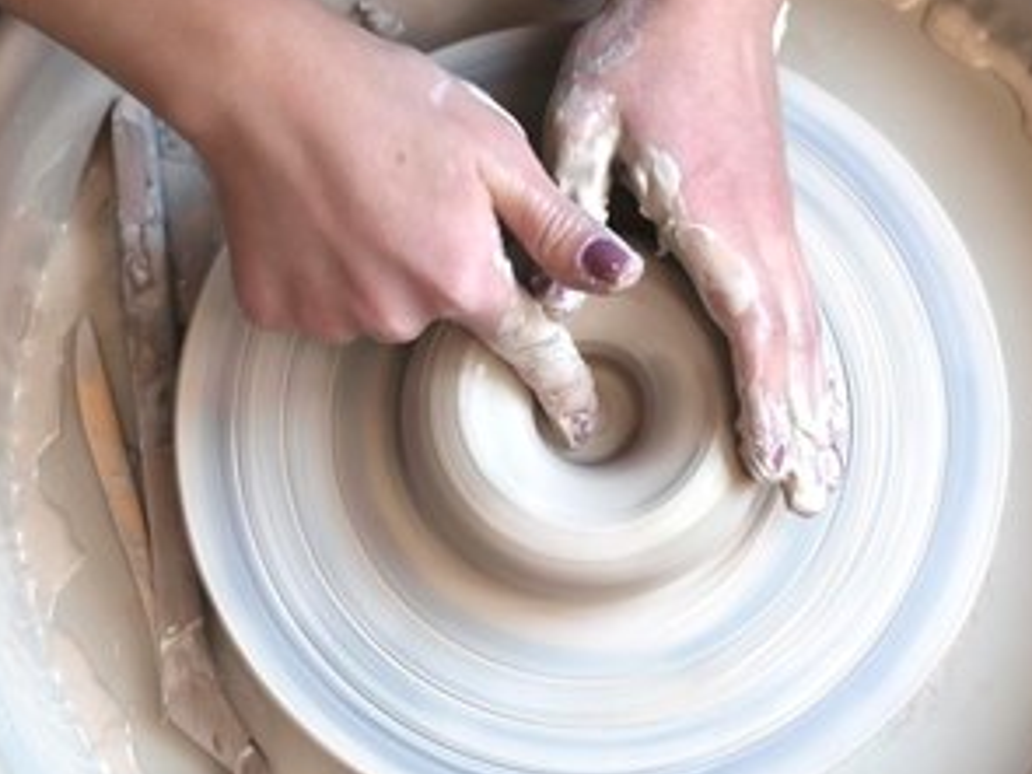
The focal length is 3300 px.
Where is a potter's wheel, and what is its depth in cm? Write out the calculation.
Location: (620, 537)
Edges: (222, 614), (1005, 425)
Span in the image = sqrt((1005 - 222)**2 + (614 - 425)**2) = 805 px
True span ~ 29.3 cm
Depth = focal length * true span / span in the image = 3300 * 29.3 / 805 = 120.1 cm
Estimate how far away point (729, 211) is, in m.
1.165
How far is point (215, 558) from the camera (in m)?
1.213
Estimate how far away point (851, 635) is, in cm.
119.5
